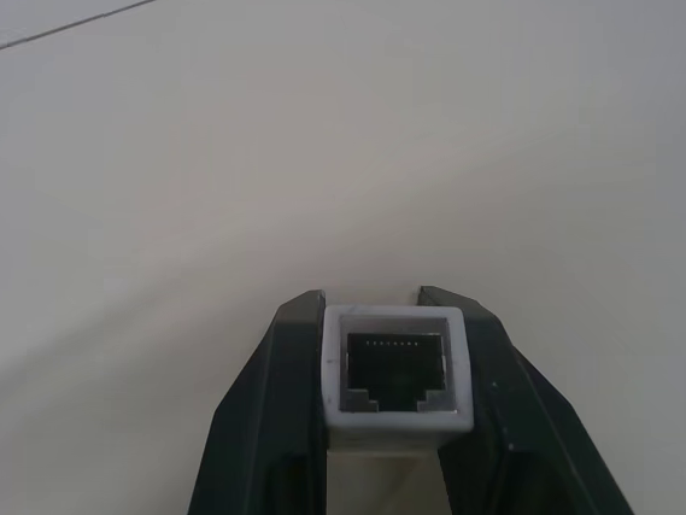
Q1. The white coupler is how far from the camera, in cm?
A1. Approximately 6.8 centimetres

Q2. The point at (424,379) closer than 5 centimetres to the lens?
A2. Nope

